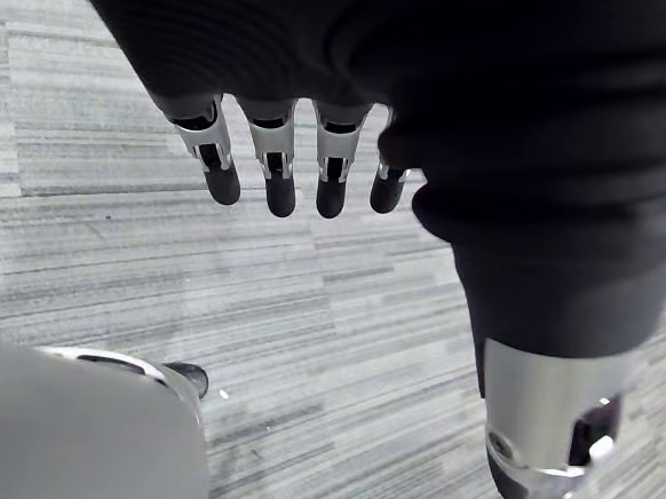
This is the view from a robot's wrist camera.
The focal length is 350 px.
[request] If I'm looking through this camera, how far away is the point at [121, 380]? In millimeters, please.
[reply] 162 mm
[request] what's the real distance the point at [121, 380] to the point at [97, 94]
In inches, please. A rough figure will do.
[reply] 25 in
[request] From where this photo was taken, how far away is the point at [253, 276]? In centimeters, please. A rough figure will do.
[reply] 63 cm
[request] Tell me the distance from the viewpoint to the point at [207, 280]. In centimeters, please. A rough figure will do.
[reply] 59 cm
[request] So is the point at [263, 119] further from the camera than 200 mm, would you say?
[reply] No
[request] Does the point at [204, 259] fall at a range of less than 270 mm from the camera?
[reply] No
